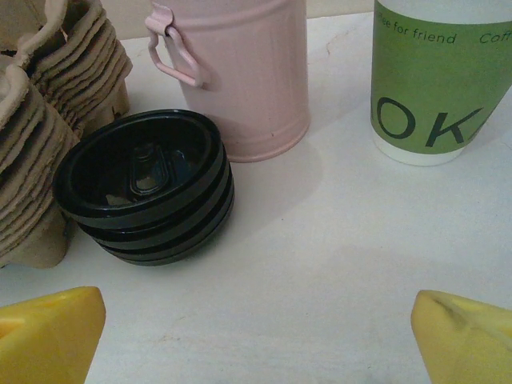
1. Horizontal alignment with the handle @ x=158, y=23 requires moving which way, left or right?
left
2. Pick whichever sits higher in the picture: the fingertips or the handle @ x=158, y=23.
the handle @ x=158, y=23
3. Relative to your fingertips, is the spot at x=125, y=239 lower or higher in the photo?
higher
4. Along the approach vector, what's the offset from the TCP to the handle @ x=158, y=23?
10.9 cm
